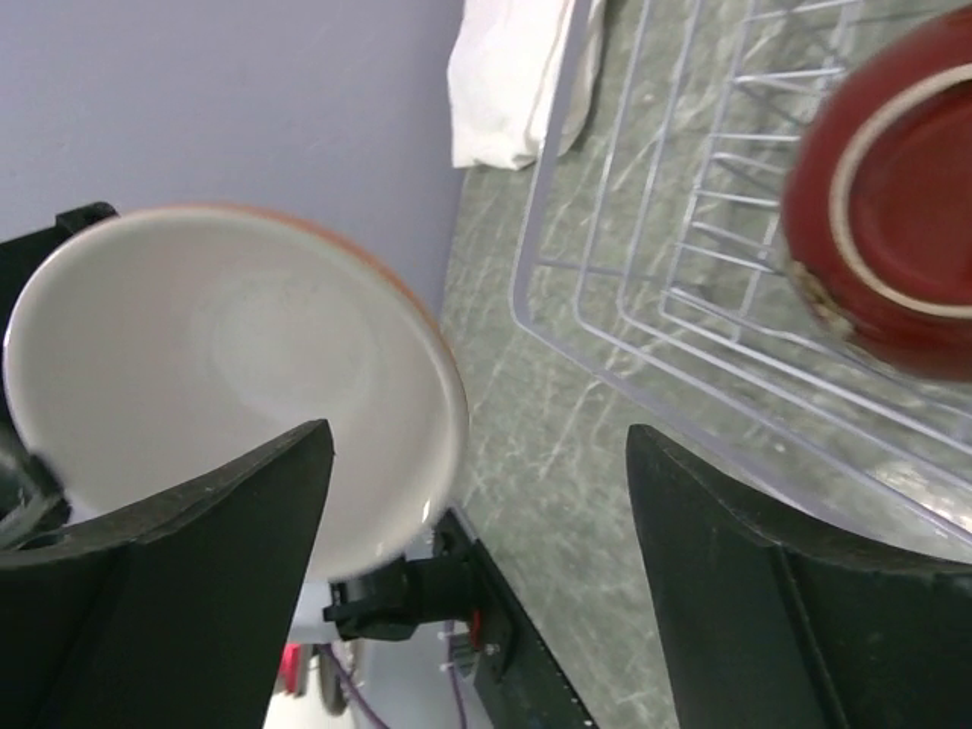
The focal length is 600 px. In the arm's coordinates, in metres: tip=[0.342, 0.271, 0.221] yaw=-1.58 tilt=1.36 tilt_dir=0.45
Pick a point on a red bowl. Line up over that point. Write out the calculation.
Red bowl: at (878, 183)
Spot straight below the gripper: (955, 452)
Gap right in the picture ≈ 0.053 m (as if seen from straight overhead; perspective puts the point's pixel left of the landing spot)
Gap up in the picture ≈ 0.062 m
Picture right, in the arm's axes = (cos(yaw), sin(yaw)) = (cos(-1.58), sin(-1.58)) = (-0.009, -1.000)
Picture up, in the arm's axes = (-sin(yaw), cos(yaw)) = (1.000, -0.009)
Move = gap right × picture right + gap up × picture up = 0.053 × (-0.009, -1.000) + 0.062 × (1.000, -0.009) = (0.062, -0.054) m
Target = tip + move = (0.342, 0.271) + (0.062, -0.054) = (0.404, 0.217) m
Distance to move = √(0.062² + (-0.054)²) = 0.082 m
Lined up already (within 0.02 m)? 0.082 ≥ 0.02, so no
